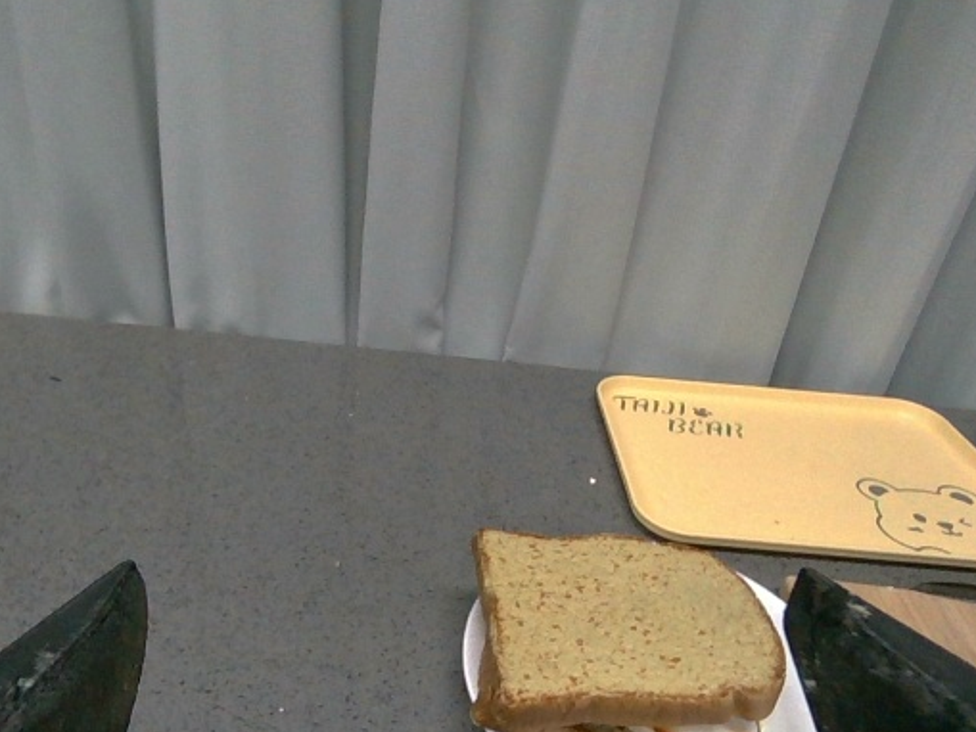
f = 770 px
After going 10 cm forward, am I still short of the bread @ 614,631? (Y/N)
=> Y
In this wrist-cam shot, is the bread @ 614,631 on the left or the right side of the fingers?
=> right
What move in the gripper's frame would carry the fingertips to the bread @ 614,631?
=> 9.7 cm right, 19.0 cm down and 19.3 cm forward
